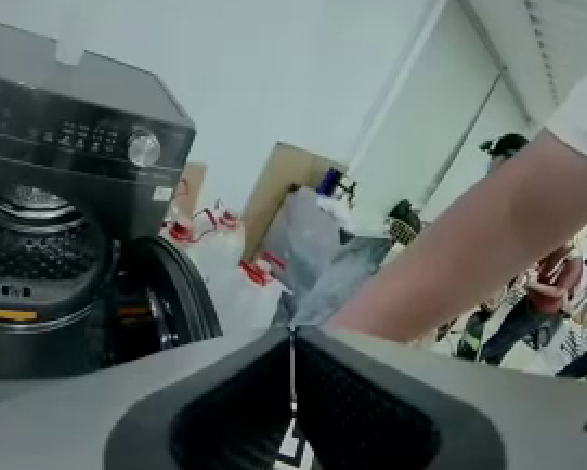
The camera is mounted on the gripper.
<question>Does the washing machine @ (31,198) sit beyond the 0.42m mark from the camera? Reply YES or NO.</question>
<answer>YES.</answer>
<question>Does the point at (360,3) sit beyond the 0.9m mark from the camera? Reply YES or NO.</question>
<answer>YES.</answer>
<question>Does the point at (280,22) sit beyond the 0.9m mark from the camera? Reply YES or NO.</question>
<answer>YES.</answer>
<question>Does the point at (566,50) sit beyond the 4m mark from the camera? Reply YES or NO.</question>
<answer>NO.</answer>
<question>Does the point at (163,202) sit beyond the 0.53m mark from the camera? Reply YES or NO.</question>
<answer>YES.</answer>
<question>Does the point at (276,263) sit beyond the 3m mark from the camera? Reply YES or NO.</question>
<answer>NO.</answer>
